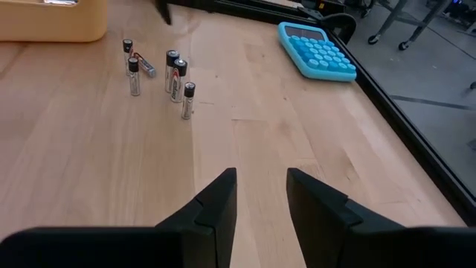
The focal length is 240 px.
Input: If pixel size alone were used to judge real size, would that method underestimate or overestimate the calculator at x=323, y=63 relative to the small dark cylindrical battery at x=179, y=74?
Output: underestimate
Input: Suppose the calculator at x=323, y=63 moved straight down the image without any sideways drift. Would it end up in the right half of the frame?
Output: yes
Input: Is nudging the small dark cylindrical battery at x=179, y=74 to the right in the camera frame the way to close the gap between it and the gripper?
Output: yes
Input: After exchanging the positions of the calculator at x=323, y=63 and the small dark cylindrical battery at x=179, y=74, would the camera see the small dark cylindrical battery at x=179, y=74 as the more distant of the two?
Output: yes
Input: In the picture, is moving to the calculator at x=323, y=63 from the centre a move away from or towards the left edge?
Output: away from
